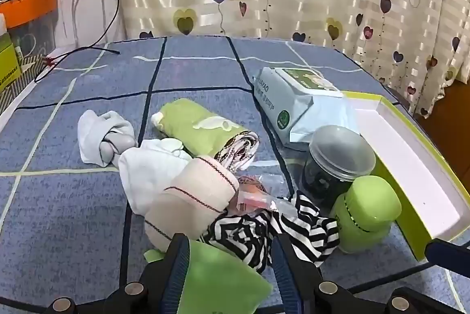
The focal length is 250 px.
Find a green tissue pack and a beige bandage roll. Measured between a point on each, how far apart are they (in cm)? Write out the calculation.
Green tissue pack: pixel (221, 294), depth ≈ 16.7 cm
Beige bandage roll: pixel (197, 192), depth ≈ 18.2 cm
Difference across the image ≈ 7.5 cm
Depth difference = 18.2 − 16.7 = 1.5 cm
Distance = √(difference across the image² + depth difference²) = √(7.5² + 1.5²) = 7.6 cm
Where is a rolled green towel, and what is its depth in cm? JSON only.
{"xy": [197, 123], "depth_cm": 24.2}
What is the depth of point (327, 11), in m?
0.628
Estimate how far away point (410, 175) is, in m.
0.294
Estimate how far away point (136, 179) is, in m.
0.208
